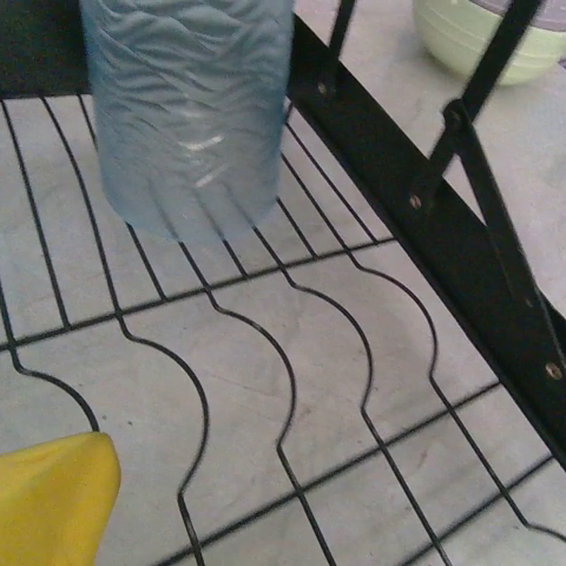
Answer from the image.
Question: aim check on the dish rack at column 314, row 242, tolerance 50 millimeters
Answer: Yes.

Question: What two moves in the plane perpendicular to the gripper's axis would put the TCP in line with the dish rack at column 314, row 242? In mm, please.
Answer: Left by 18 millimeters / down by 21 millimeters.

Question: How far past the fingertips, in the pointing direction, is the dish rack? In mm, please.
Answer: Around 176 millimeters.

